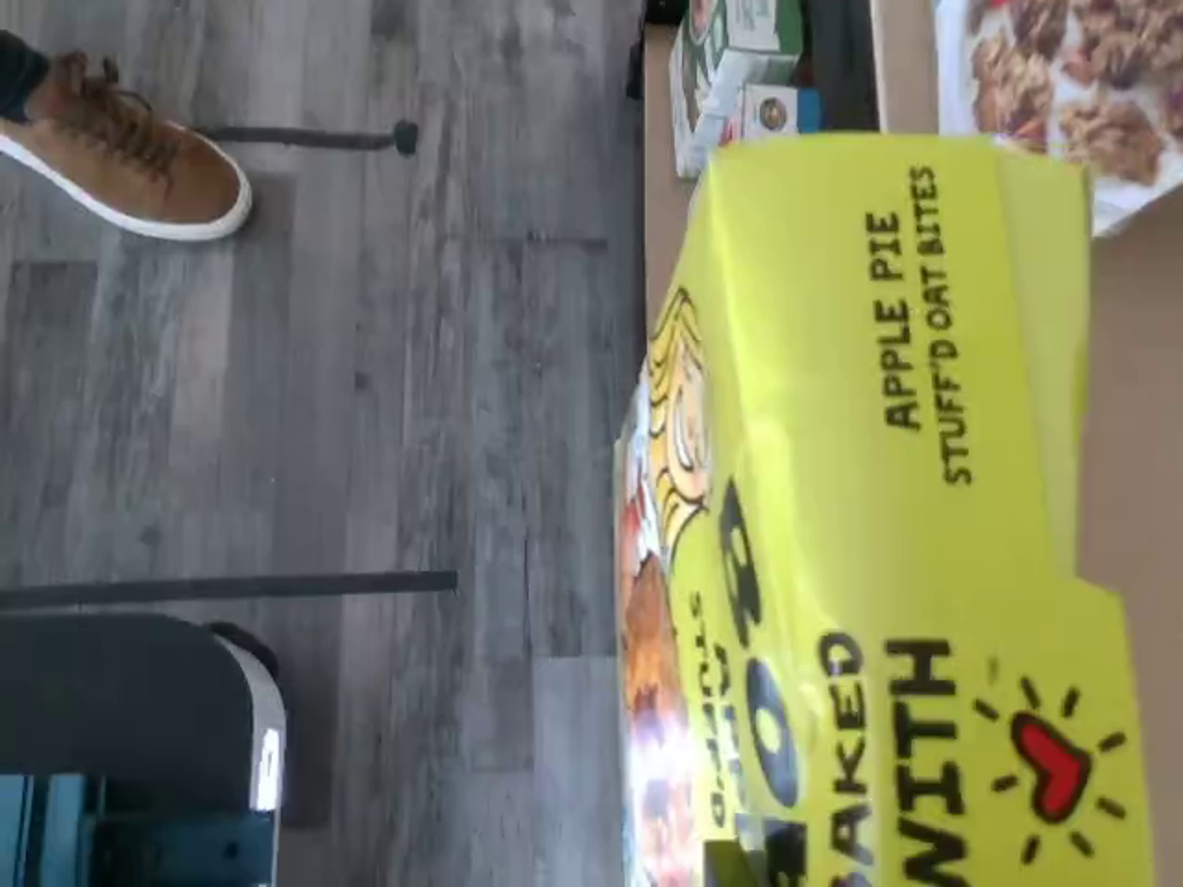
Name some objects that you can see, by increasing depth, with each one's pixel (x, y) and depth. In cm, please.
- granola snack bag: [1097, 85]; 28.8 cm
- green and white box: [721, 47]; 89.5 cm
- brown leather shoe: [100, 143]; 103.3 cm

